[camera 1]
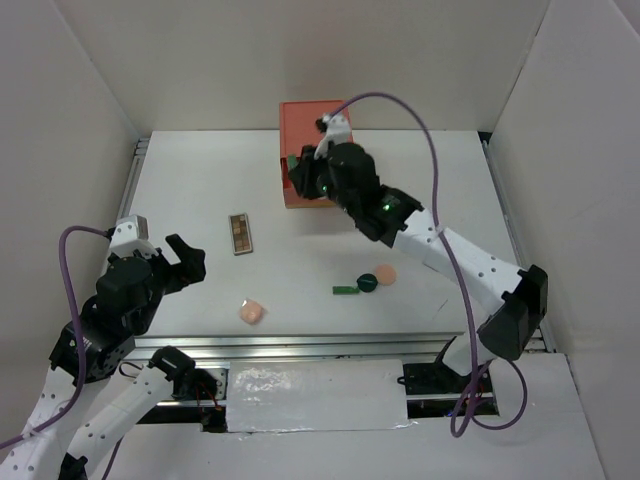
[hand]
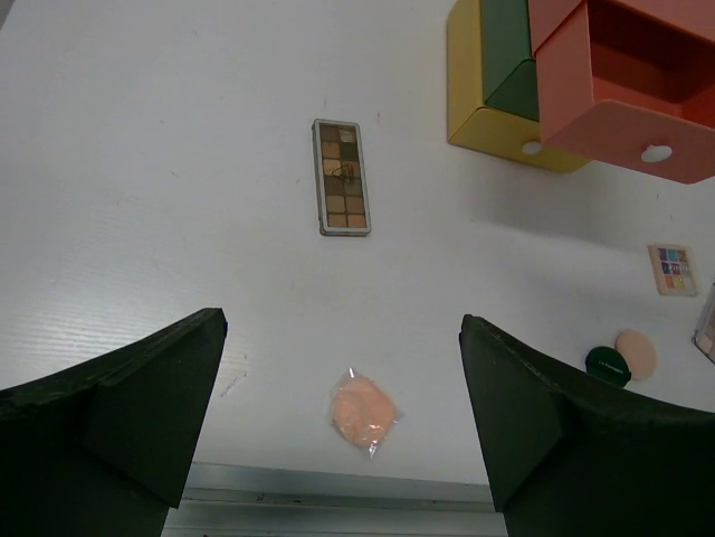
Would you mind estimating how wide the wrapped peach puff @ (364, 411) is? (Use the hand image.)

I'd say 6.3 cm.

